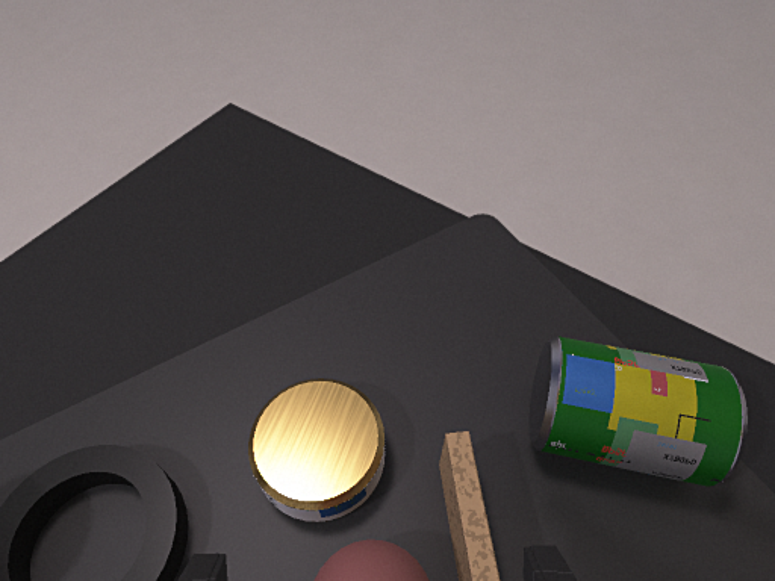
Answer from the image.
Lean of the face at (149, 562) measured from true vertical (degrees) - 90 degrees
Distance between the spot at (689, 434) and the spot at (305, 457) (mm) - 222 millimetres
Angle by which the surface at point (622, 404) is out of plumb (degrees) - 64 degrees
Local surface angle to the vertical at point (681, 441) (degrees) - 43 degrees
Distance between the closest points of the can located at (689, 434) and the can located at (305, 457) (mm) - 93 millimetres
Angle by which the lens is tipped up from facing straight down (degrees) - 36 degrees
